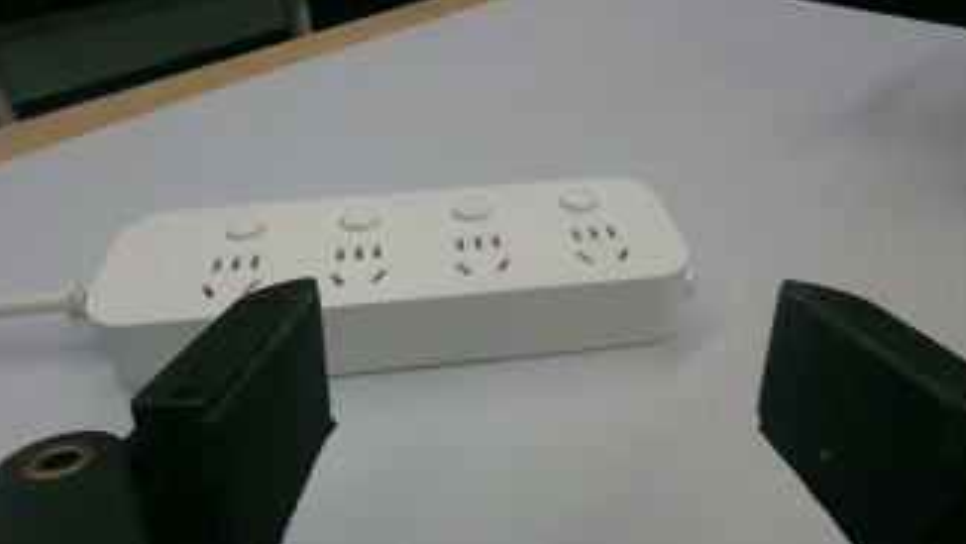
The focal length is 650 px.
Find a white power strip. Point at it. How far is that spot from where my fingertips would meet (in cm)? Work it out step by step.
Where the fingertips would meet: pixel (557, 362), depth ≈ 11.2 cm
White power strip: pixel (515, 269), depth ≈ 22.3 cm
Forward = object depth - fingertip depth = 22.3 - 11.2 = 11.1 cm
Right of the fingertips ≈ -0.4 cm
Down from the fingertips ≈ -3.0 cm
Straight-line distance = √(forward² + right² + down²) = √(11.1² + (-0.4)² + (-3.0)²) = 11.5 cm
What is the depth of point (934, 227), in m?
0.294
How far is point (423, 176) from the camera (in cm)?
33.4
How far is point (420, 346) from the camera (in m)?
0.225
